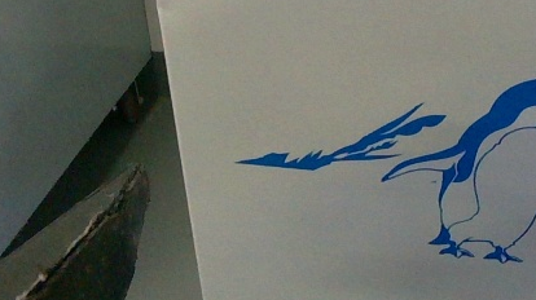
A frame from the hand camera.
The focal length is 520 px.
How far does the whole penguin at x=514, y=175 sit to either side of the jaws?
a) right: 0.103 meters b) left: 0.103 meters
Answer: a
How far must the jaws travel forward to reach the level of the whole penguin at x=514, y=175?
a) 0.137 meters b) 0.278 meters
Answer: a
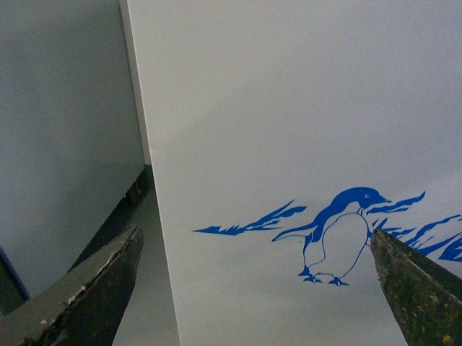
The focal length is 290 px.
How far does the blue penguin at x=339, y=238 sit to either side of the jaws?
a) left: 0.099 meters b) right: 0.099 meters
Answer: b
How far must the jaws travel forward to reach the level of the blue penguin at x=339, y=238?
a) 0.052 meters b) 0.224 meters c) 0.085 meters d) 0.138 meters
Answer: d
